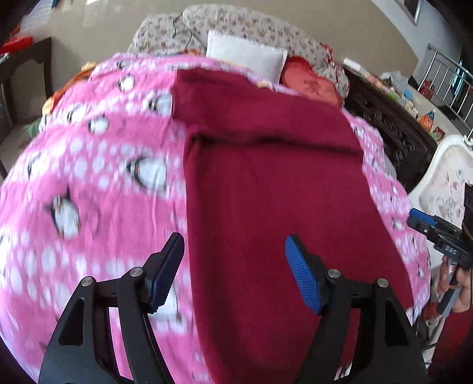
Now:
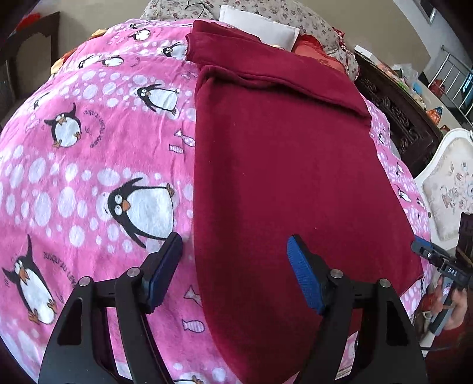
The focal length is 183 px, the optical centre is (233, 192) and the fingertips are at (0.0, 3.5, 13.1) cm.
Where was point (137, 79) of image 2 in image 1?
[124, 150]
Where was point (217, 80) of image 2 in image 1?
[204, 143]
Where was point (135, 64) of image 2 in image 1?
[121, 129]
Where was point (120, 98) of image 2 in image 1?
[110, 177]
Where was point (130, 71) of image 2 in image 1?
[117, 140]
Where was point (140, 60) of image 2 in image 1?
[126, 123]
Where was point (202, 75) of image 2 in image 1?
[189, 139]
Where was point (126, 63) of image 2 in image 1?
[112, 128]
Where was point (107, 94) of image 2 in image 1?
[97, 172]
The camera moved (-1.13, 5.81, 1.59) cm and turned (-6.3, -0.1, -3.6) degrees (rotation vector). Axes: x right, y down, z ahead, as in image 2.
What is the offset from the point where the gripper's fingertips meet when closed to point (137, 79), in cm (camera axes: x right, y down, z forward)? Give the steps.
In image 1: (124, 150)
Lens distortion: too large to triangulate
Depth ≈ 16.9 cm
Right of the camera ≈ -11.8 cm
Down from the camera ≈ -13.9 cm
Offset = (right, down, depth) − fingertips = (-11.8, -13.9, 16.9) − (0.0, 3.5, 13.1) = (-11.8, -17.4, 3.8) cm
Between the fingers? no
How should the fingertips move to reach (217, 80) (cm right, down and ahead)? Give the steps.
In image 1: (204, 143)
Lens distortion: too large to triangulate
Depth ≈ 21.5 cm
Right of the camera ≈ -2.2 cm
Down from the camera ≈ -15.3 cm
Offset = (right, down, depth) − fingertips = (-2.2, -15.3, 21.5) − (0.0, 3.5, 13.1) = (-2.2, -18.8, 8.4) cm
Between the fingers? no
